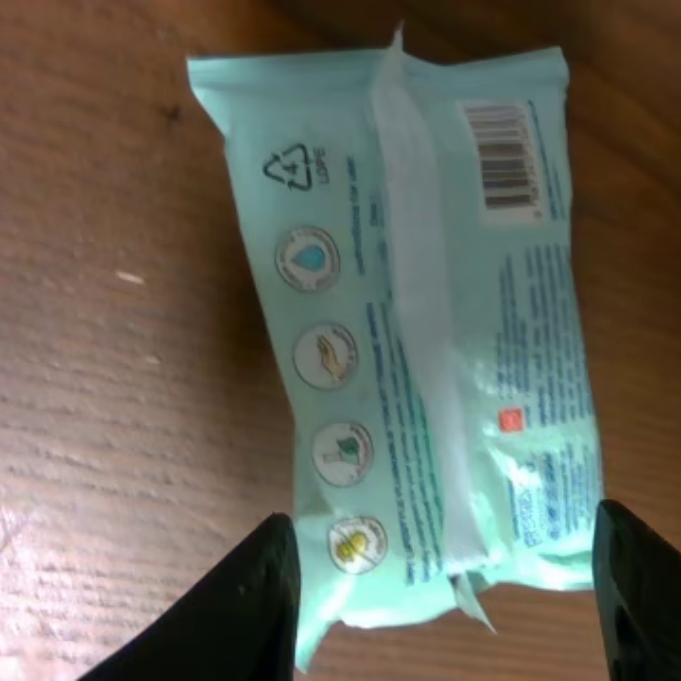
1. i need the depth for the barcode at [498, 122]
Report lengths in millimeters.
129 millimeters
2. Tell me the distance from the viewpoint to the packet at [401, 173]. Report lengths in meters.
0.122 meters
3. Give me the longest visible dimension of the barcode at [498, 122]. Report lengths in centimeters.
2.3 centimeters
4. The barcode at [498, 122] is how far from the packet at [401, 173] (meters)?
0.025 meters
